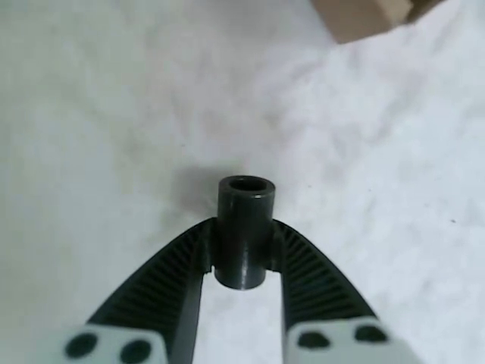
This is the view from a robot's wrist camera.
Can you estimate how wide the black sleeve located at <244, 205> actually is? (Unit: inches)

That'd be about 0.7 in.

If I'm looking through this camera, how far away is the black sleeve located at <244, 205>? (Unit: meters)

About 0.106 m.

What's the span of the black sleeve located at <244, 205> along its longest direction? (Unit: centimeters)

I make the black sleeve located at <244, 205> about 3.9 cm.

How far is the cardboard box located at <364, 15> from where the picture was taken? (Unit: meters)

The camera is 0.087 m from the cardboard box located at <364, 15>.

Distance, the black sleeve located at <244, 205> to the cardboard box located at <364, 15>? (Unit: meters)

About 0.061 m, straight-line.

